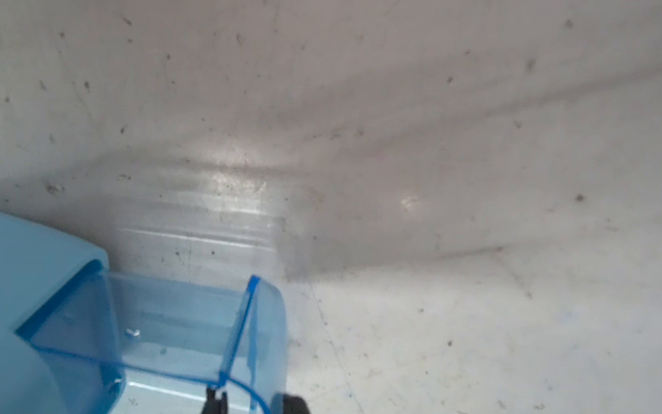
Is pixel (x=48, y=192) more distant from the camera than 0.07 m? Reply YES or NO.
YES

Measure pixel (x=621, y=379) to pixel (x=48, y=192), straight line. Round it.
0.16 m

More than 0.3 m between the camera and pixel (x=621, y=379)? Reply YES or NO.
NO

Please tell me whether pixel (x=95, y=411) or pixel (x=187, y=90) is farther from the camera.
pixel (x=95, y=411)

How far away does pixel (x=46, y=305) sit from the point where this was shot? Round it.
0.10 m

